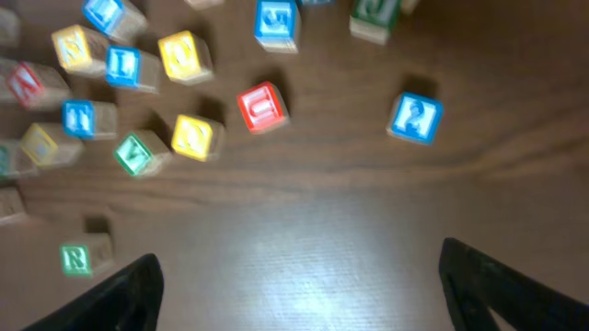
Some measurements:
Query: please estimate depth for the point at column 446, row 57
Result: From where the picture was taken, the point at column 446, row 57 is about 23.7 centimeters away.
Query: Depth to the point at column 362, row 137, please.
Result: The point at column 362, row 137 appears at a camera distance of 25.5 centimeters.
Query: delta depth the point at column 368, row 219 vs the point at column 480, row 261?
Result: Relative to the point at column 480, row 261, the point at column 368, row 219 is further back by 18.5 centimeters.
